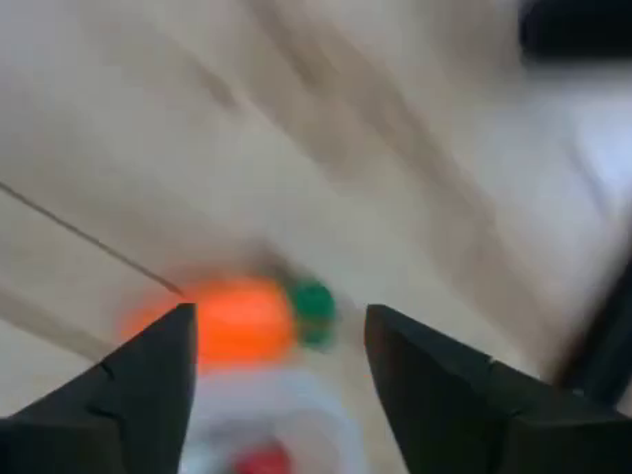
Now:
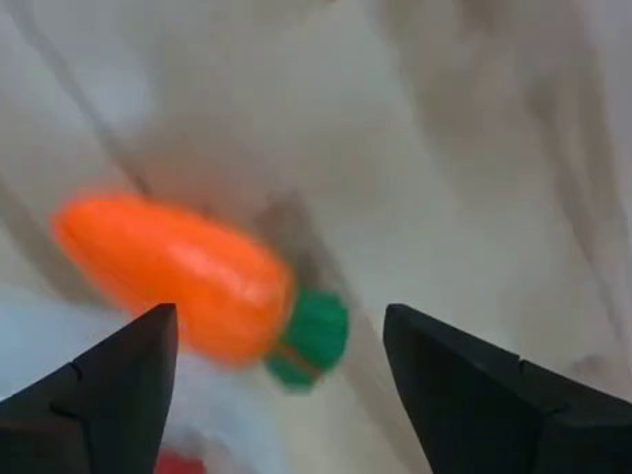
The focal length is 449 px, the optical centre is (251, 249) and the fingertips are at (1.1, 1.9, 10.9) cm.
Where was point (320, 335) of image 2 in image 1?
[320, 312]
